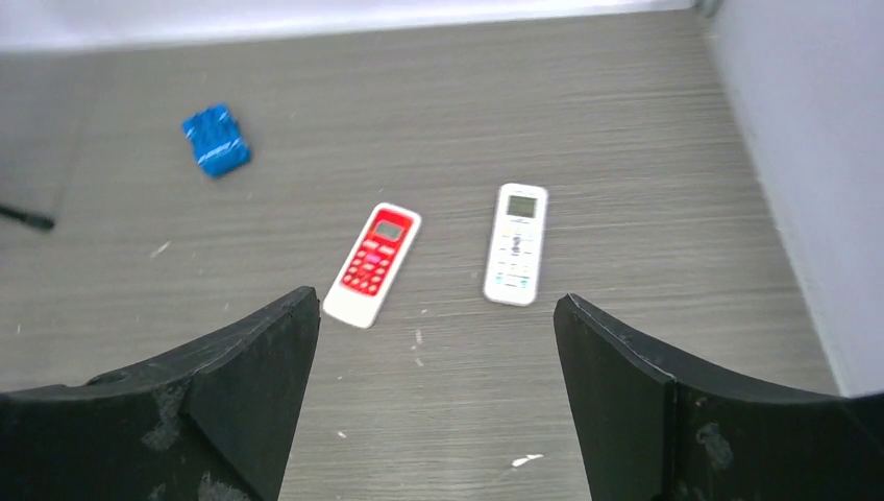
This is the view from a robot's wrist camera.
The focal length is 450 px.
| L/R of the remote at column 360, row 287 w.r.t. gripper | Left |
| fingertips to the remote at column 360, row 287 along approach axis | 18.3 cm |
